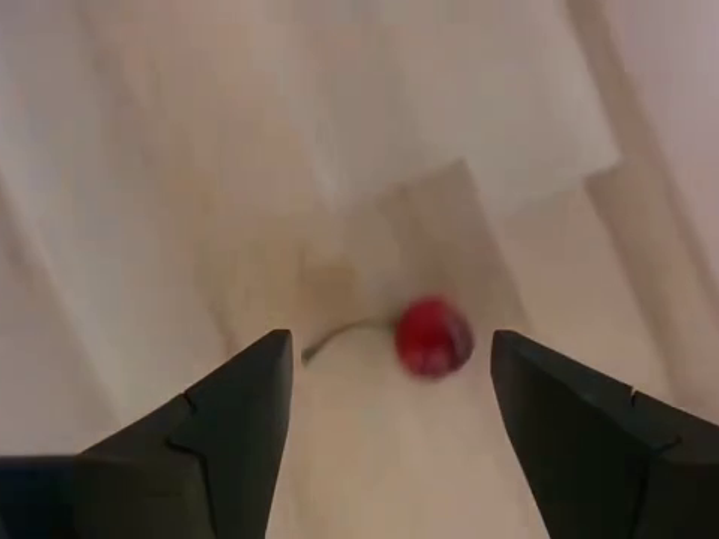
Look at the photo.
The camera sees the red cherry seen at (435, 337) at a depth of 5 in.
The segment joining the red cherry seen at (435, 337) and the spot at (54, 69) has a length of 5 in.
The 3D distance between the spot at (301, 231) and the spot at (442, 503) comes to 4 in.
Relative to the camera, the spot at (442, 503) sits at a depth of 6 in.
distance from the spot at (343, 376) to the spot at (369, 27) is roughly 4 in
From the lens, the spot at (54, 69) is about 6 in away.
The distance from the camera to the spot at (343, 376) comes out to 6 in.
The distance from the camera to the spot at (369, 27) is 6 in.
